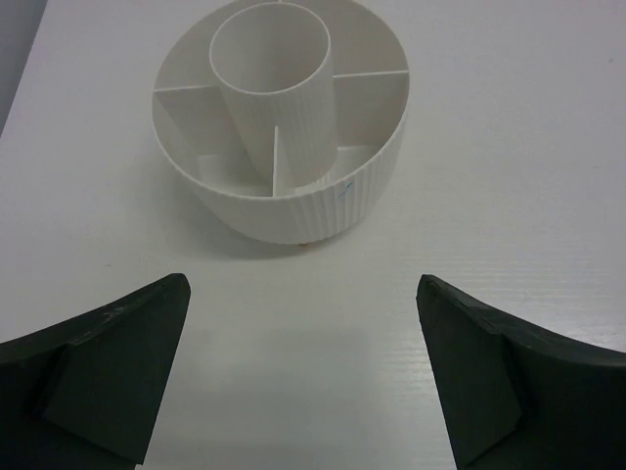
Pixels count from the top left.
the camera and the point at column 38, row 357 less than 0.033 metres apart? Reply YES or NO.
NO
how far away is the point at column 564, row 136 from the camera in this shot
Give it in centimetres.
28.7 centimetres
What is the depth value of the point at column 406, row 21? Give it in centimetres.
34.2 centimetres
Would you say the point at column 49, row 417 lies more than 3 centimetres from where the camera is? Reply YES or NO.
YES
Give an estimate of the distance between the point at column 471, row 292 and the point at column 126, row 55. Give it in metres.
0.366 metres
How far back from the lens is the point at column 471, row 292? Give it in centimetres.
25.2 centimetres
